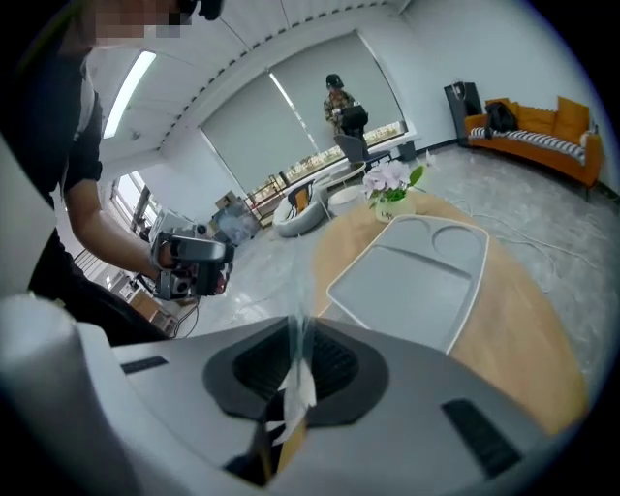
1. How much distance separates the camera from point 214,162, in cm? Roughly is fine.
258 centimetres
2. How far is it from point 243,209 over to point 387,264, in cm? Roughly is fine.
318 centimetres
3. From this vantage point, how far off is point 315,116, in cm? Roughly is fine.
210 centimetres
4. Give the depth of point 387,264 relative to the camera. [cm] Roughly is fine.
23 centimetres
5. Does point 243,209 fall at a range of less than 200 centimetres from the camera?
No
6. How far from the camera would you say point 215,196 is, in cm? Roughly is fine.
302 centimetres
